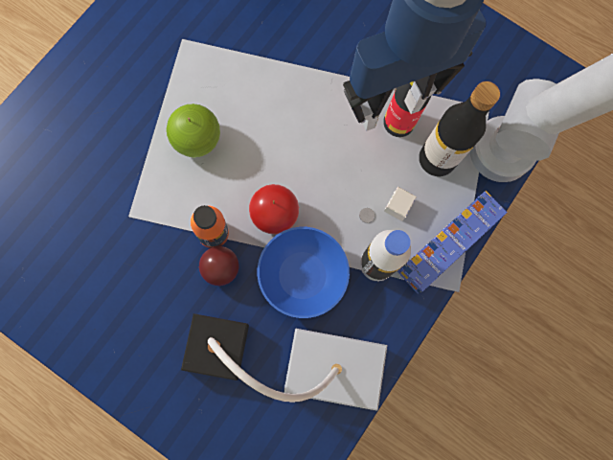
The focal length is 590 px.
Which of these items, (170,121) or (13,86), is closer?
(170,121)

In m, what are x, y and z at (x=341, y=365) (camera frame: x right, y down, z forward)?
(0.048, 0.185, 0.812)

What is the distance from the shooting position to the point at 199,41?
3.153 feet

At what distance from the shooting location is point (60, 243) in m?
0.880

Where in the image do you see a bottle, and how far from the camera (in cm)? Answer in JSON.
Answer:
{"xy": [458, 131], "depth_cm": 77.6}

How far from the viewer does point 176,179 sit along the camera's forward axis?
35.71 inches

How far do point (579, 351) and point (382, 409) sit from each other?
0.524 metres

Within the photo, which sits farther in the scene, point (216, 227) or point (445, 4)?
point (216, 227)

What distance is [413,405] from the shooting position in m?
1.453

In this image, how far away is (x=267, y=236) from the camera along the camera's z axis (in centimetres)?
89.4

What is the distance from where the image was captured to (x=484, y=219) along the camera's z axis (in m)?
0.876

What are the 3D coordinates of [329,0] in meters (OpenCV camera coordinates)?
(0.037, -0.382, 0.987)

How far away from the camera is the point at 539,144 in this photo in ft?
2.564

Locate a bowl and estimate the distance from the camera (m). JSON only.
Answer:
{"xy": [303, 272], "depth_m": 0.880}

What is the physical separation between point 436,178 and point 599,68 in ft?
1.023

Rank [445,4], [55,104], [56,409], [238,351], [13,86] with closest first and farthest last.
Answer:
[445,4], [238,351], [55,104], [56,409], [13,86]

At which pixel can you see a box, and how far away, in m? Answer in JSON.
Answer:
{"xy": [452, 242], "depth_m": 0.866}

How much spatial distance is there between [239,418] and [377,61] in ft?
1.833

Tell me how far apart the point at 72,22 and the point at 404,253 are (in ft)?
4.337

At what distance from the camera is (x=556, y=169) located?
160.5cm
